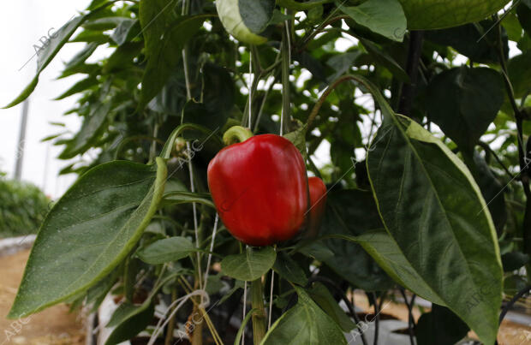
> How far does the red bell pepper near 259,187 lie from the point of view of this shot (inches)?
Seen from the camera, the red bell pepper near 259,187 lies at a depth of 17.3 inches.
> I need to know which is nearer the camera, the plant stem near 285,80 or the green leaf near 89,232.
Looking at the plant stem near 285,80 and the green leaf near 89,232, the camera sits closer to the green leaf.
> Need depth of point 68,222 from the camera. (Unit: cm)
Point 68,222 appears at a camera distance of 38.1 centimeters.
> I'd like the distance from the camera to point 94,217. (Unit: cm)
From where the picture was taken, point 94,217 is about 38.9 centimeters away.
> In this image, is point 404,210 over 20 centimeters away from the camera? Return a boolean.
True
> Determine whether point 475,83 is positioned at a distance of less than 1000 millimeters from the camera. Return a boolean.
True
